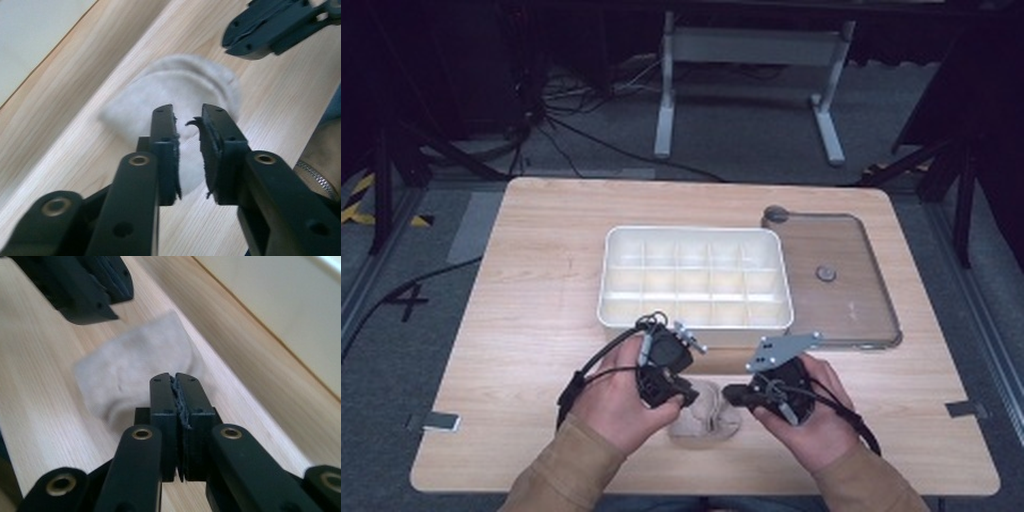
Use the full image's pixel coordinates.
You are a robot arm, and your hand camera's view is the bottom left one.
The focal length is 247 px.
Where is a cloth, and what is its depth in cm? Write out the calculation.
Location: (133, 362)
Edges: (87, 406), (188, 338)
Span in the image = √((188 - 87)² + (406 - 338)²) = 122 px
True span ≈ 9.2 cm
Distance = focal length · true span / span in the image = 247 · 9.2 / 122 = 18.6 cm
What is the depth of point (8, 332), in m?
0.22
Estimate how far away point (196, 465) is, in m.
0.06
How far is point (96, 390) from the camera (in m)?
0.19
